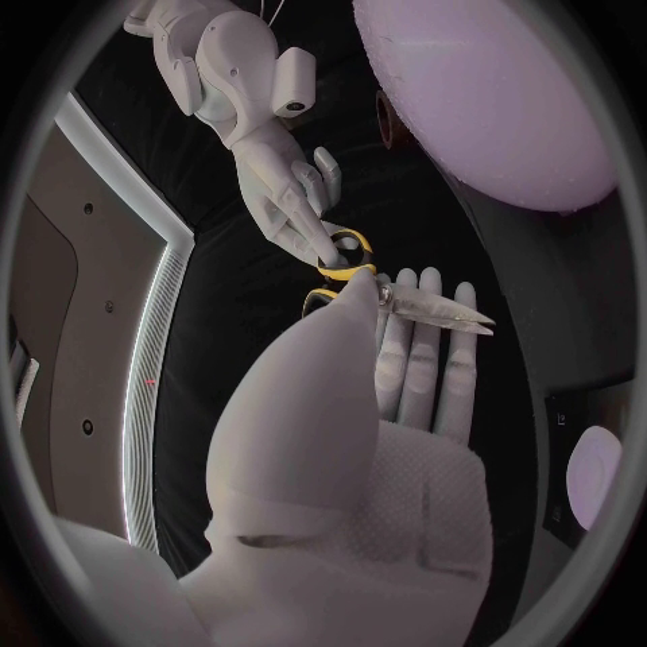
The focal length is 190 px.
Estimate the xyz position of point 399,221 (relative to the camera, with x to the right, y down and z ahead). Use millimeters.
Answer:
(294, -321, 649)

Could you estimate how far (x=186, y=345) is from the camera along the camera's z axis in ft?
2.970

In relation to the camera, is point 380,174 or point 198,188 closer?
point 380,174

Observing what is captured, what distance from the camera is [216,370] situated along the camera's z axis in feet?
2.503

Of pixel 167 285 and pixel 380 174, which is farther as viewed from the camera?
pixel 167 285

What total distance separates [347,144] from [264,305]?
0.917m

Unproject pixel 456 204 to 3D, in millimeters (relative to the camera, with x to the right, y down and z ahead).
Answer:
(539, -392, 583)

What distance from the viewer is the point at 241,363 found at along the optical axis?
0.721 meters

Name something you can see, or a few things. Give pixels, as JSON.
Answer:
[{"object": "blades", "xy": [438, 314]}]

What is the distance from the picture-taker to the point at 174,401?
80.3 cm

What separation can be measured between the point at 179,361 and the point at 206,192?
999 millimetres

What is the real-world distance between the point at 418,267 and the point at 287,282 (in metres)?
0.516

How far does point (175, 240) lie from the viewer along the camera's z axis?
112.3cm

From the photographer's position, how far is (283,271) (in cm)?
79.6

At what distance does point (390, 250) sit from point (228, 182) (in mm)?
1216

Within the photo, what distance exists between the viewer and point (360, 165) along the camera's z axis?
32.82 inches

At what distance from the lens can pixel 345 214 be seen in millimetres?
756
